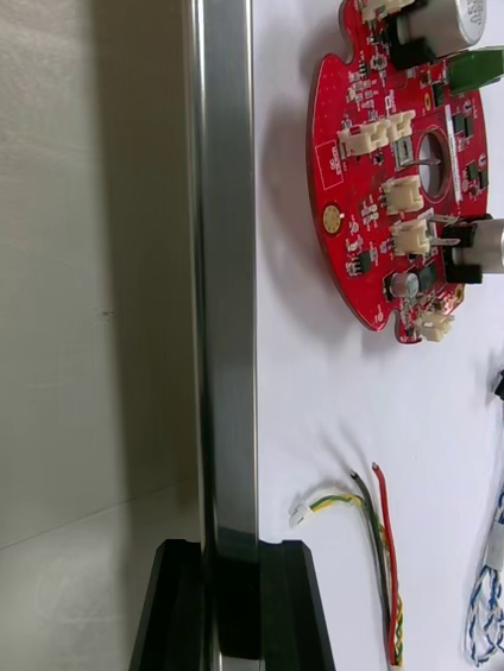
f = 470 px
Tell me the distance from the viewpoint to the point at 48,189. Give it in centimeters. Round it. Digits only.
9
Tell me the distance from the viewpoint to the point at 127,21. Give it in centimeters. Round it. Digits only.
9
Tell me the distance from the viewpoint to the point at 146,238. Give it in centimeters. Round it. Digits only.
10
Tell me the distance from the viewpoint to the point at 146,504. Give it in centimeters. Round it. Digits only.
11
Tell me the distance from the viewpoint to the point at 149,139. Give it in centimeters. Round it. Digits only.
10
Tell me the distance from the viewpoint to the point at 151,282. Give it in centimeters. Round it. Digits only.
10
